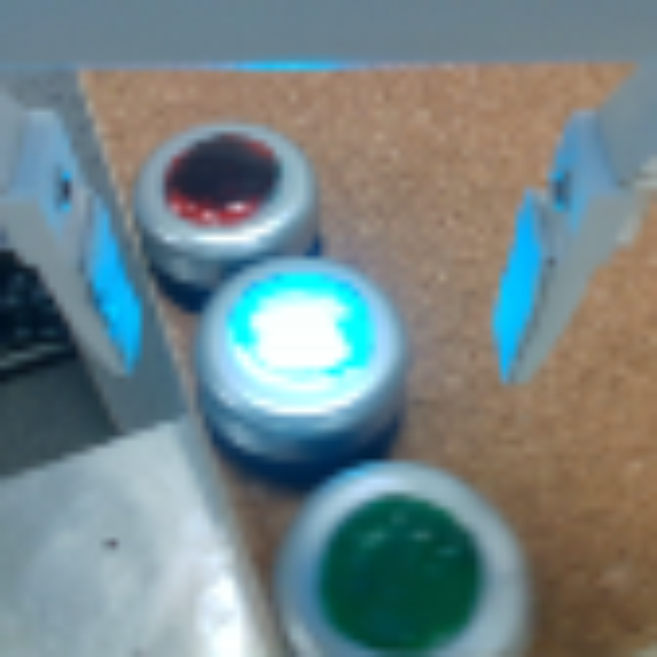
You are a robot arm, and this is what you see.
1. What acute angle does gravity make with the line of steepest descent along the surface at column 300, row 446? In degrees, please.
12
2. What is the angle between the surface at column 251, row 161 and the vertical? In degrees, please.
84
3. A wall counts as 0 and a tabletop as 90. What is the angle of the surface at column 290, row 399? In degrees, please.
66
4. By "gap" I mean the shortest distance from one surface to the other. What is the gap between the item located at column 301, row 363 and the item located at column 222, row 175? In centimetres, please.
2.3
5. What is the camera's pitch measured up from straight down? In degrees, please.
36
